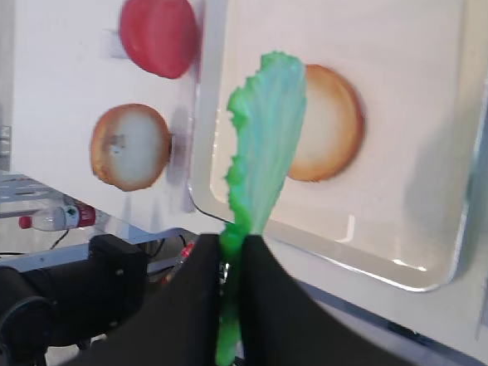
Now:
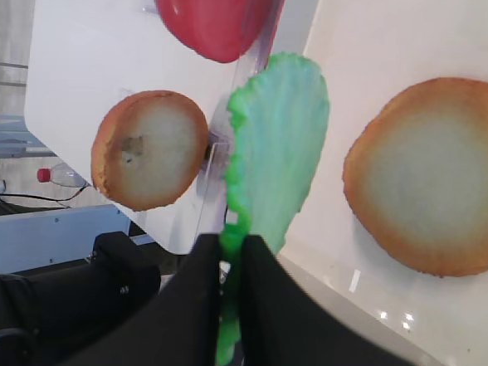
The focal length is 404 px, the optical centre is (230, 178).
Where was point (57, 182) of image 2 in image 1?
[38, 227]
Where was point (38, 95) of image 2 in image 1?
[24, 140]
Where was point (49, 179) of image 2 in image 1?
[30, 225]
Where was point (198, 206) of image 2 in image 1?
[169, 189]
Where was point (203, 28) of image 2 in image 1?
[157, 57]
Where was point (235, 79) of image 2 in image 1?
[181, 93]
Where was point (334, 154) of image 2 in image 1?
hidden
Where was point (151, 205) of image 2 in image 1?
[135, 187]
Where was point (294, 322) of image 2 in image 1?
on the gripper
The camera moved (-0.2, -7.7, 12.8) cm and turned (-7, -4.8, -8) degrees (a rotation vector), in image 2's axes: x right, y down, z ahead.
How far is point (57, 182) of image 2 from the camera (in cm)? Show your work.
Match in image 1: (38, 227)
Lens distortion: small
Corrected for the turn = (38, 227) rotated by (7, 4.8, 8) degrees = (77, 153)
Disparity in y = 153 - 182 = -29 px
Pixels from centre = 153 - 178 = -25 px
Depth = (focal length * move down - pixels from centre * move ahead) / disparity = (404 * (-7.7) - (-25) * 12.8) / (-29) = (-3110.8 - (-320)) / (-29) = -2790.8 / (-29) = 96.2 cm
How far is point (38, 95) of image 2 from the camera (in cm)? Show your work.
Match in image 1: (24, 140)
Lens distortion: small
Corrected for the turn = (24, 140) rotated by (7, 4.8, 8) degrees = (71, 66)
Disparity in x = 71 - 38 = 33 px
Pixels from centre = 71 - 230 = -159 px
Depth = (focal length * move right - pixels from centre * move ahead) / disparity = (404 * (-0.2) - (-159) * 12.8) / 33 = (-80.8 - (-2035.2)) / 33 = 1954.4 / 33 = 59.2 cm
